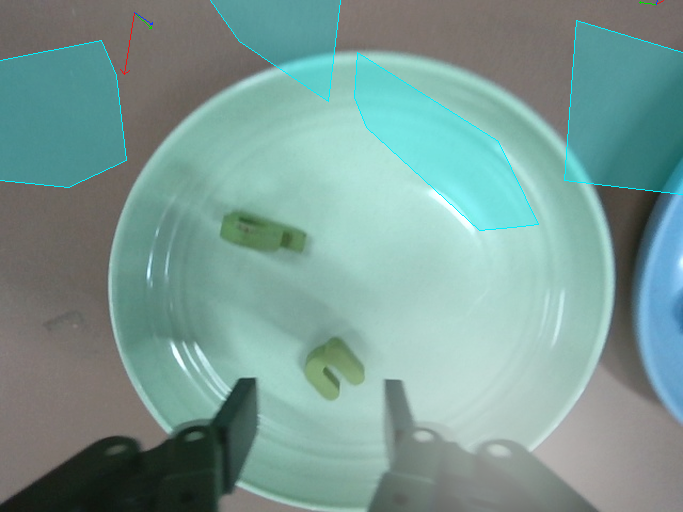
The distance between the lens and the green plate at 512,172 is sixteen centimetres.
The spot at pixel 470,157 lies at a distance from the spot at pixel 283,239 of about eight centimetres.
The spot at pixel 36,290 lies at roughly nineteen centimetres from the camera.
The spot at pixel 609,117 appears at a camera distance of sixteen centimetres.
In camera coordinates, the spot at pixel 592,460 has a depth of twenty-two centimetres.
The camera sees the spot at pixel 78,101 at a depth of sixteen centimetres.
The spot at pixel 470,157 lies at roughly sixteen centimetres from the camera.
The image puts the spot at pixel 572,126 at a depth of sixteen centimetres.
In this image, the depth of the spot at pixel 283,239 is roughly seventeen centimetres.
